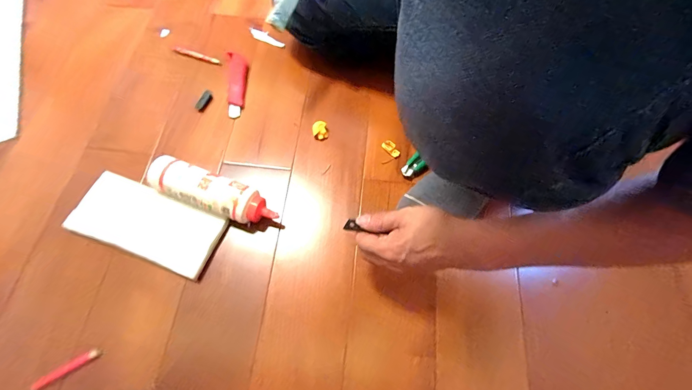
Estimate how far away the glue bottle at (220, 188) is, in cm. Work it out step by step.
Edge pixels: (148, 167), (279, 217)
True size across the line of sight ≈ 22.4 cm
Size in pixels = √((279 − 148)² + (217 − 167)²) = 140 px
Focal length ≈ 320 px
Distance from the camera = focal length × true size ÷ size in pixels = 320 × 22.4 ÷ 140 = 51.2 cm
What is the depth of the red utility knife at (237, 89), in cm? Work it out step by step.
Edge pixels: (237, 53), (237, 118)
True size across the line of sight ≈ 12.9 cm
Size in pixels = 118 − 53 = 65 px
Distance from the camera = focal length × true size ÷ size in pixels = 320 × 12.9 ÷ 65 = 63.5 cm
